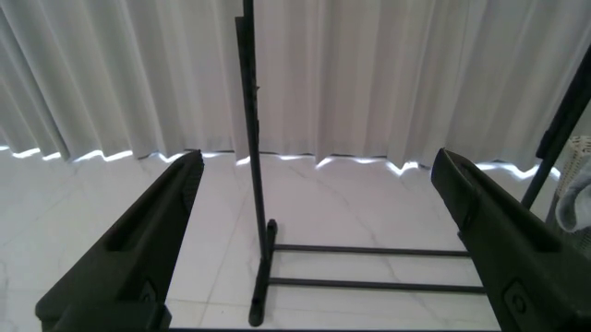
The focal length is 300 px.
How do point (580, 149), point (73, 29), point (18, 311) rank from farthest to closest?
point (73, 29) → point (18, 311) → point (580, 149)

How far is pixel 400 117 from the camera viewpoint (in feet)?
4.643

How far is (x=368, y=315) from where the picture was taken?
843 millimetres

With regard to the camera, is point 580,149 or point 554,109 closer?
point 580,149

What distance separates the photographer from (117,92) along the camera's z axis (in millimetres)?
1410

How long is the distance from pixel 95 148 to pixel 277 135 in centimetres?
99.7

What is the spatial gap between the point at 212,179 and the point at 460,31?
124.4 centimetres

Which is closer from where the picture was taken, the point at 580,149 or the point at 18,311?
the point at 580,149

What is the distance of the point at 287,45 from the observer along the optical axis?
132.1 centimetres

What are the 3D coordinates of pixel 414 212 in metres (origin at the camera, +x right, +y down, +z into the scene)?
(0.495, 0.188, 1.234)

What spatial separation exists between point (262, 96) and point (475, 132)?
103.7 centimetres

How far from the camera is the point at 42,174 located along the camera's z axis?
4.771 ft

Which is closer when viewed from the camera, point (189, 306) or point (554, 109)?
point (189, 306)

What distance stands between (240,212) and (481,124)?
118.5 centimetres

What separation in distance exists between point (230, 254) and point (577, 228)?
0.938m

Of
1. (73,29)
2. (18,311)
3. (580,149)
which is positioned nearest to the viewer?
(580,149)

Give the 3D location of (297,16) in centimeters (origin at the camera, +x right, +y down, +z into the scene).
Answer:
(1.3, -63.9, 125.3)

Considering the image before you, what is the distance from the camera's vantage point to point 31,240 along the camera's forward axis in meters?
1.097

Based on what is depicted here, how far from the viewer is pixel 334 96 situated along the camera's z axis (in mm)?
1428

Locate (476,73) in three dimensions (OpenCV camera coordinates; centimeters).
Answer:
(78.0, -40.5, 127.5)

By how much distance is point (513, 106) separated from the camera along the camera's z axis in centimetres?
135.4

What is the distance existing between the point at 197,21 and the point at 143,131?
25.04 inches

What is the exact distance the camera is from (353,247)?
1.067 meters
